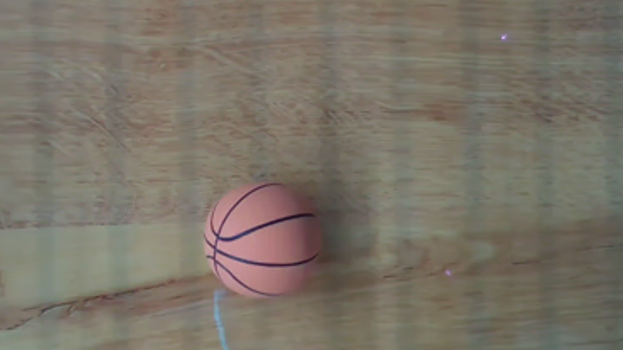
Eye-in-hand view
<question>is the spot at pixel (583, 170) further away than 20 centimetres from cam</question>
<answer>Yes</answer>
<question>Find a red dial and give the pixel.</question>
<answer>Not in frame</answer>
